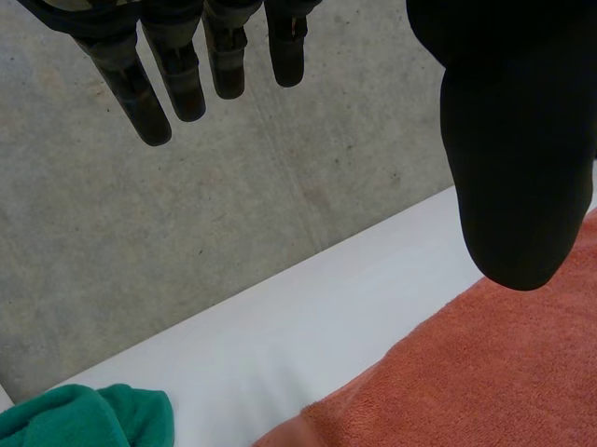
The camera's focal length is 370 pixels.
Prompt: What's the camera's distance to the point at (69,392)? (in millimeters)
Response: 386 mm

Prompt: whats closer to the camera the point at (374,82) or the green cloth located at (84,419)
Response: the green cloth located at (84,419)

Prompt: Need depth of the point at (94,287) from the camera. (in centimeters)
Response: 60.5 cm

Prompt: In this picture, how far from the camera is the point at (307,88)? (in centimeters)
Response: 69.1 cm

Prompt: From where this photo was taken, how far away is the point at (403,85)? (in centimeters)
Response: 75.7 cm

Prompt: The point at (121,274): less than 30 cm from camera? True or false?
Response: false

